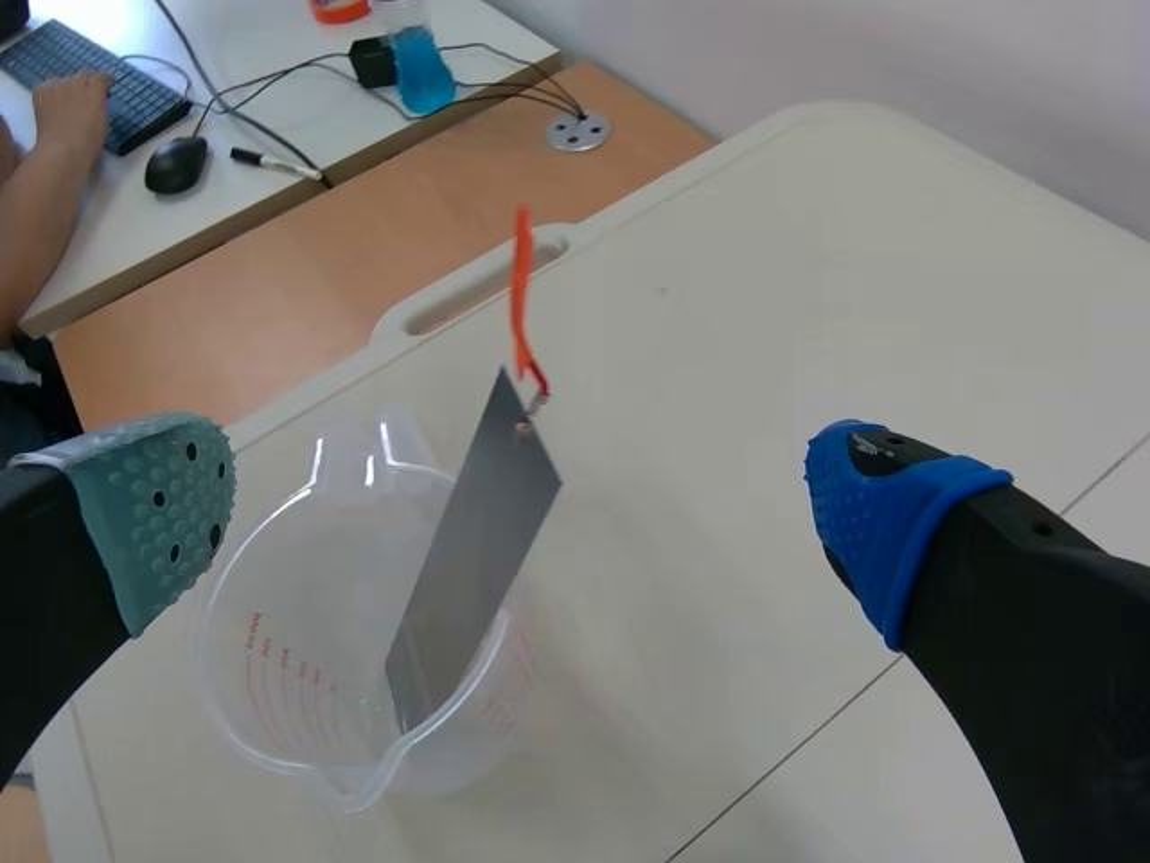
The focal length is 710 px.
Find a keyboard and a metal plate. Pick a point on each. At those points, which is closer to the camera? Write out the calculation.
Keyboard: pixel (146, 106), depth ≈ 90.4 cm
Metal plate: pixel (577, 135), depth ≈ 81.8 cm
Depths: 81.8 < 90.4
Closer: metal plate
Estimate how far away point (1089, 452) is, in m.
0.296
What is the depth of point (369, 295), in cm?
71.0
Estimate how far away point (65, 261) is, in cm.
77.1
